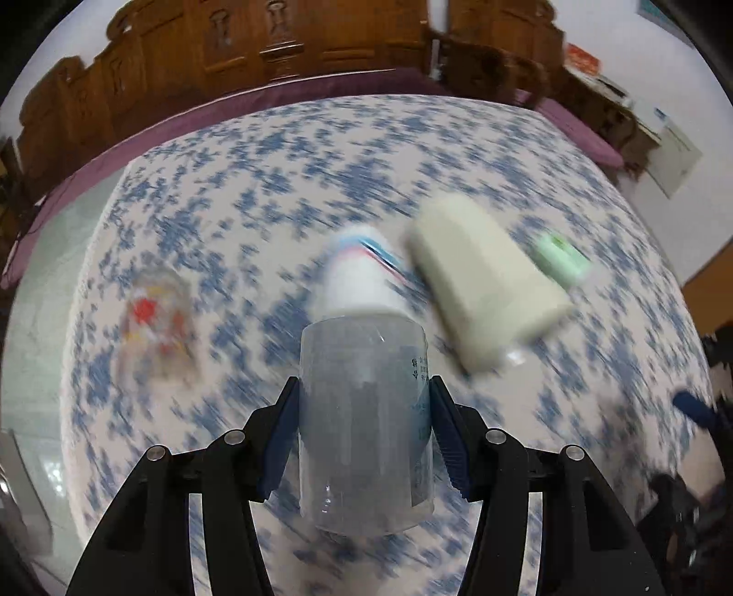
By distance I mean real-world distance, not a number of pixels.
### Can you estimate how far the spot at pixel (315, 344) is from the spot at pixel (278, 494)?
14.7 cm

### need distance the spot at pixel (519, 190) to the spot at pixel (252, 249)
34.8 cm

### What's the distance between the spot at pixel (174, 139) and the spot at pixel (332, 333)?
58.1 cm

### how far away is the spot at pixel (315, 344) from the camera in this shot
10.3 cm

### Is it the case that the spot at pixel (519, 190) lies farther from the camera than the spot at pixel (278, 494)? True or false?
True

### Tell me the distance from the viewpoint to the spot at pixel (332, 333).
10.0 cm

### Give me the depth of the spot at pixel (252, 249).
26.2 cm

